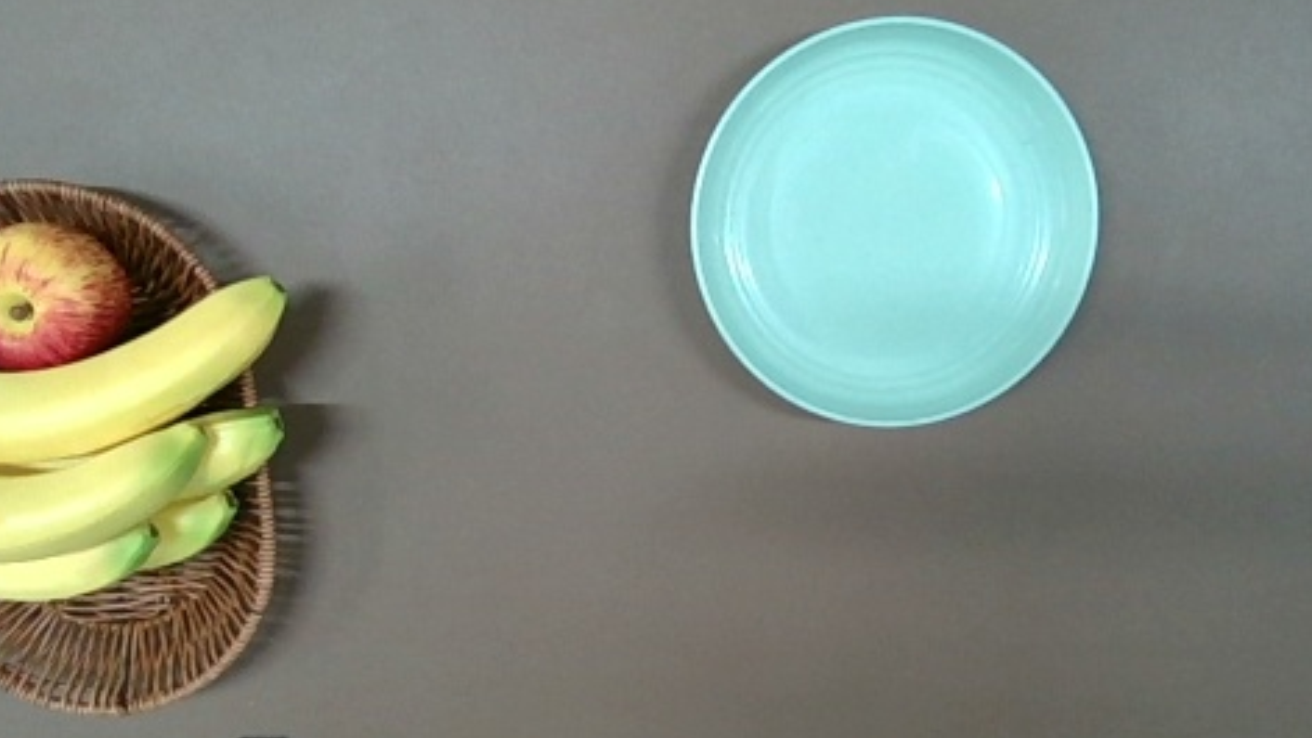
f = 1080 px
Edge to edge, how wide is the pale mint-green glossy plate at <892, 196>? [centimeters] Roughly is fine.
20 centimeters

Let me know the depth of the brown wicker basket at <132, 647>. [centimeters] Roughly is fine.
58 centimeters

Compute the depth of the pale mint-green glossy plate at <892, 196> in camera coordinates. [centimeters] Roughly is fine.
54 centimeters

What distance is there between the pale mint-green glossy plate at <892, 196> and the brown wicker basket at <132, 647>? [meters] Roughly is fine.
0.47 meters

